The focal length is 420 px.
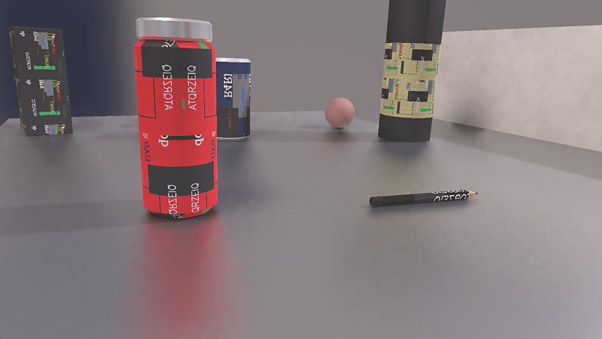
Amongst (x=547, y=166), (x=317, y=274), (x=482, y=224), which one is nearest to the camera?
(x=317, y=274)

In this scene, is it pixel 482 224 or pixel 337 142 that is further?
pixel 337 142

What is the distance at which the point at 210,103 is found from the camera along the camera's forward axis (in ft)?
1.085

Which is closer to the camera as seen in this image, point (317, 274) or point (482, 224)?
point (317, 274)

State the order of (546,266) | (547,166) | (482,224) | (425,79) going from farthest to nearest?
(425,79)
(547,166)
(482,224)
(546,266)

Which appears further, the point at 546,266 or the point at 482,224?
the point at 482,224

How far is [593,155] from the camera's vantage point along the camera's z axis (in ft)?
2.114

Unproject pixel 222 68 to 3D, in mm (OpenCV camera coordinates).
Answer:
(-114, -147, 621)

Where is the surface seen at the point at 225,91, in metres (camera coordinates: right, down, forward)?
(-0.112, -0.115, 0.629)

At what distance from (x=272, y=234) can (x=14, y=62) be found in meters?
0.557

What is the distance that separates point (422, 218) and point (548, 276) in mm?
109

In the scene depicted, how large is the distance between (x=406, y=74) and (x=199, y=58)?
1.427 ft

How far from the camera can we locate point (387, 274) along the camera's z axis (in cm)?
26.5

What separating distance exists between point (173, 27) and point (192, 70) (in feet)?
0.105

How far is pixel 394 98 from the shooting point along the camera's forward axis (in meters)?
0.687

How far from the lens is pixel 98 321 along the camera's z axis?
0.208 meters

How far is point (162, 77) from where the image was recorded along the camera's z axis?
0.306 m

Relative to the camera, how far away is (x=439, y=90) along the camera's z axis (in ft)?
3.203

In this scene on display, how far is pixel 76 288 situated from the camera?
23.6 cm

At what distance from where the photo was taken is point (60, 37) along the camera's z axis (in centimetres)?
62.3

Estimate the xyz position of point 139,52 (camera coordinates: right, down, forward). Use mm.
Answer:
(-117, -85, 309)

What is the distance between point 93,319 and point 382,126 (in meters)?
0.579

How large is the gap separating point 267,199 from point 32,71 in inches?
17.74
